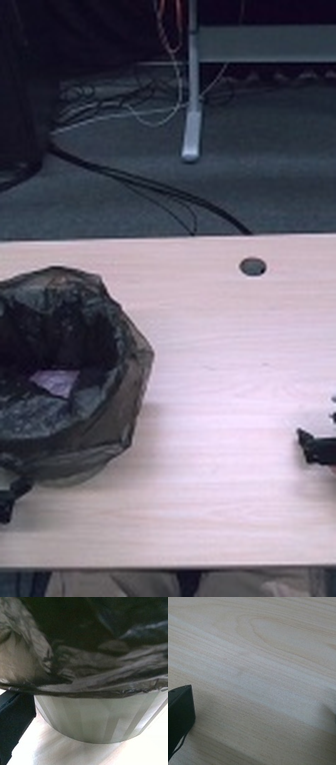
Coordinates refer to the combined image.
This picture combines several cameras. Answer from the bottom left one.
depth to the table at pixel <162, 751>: 13.5 centimetres
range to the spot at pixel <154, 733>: 14.5 centimetres
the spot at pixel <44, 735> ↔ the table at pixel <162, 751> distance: 11.0 centimetres
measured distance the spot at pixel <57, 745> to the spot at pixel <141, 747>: 7.7 centimetres
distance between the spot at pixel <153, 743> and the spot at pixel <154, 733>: 0.9 centimetres
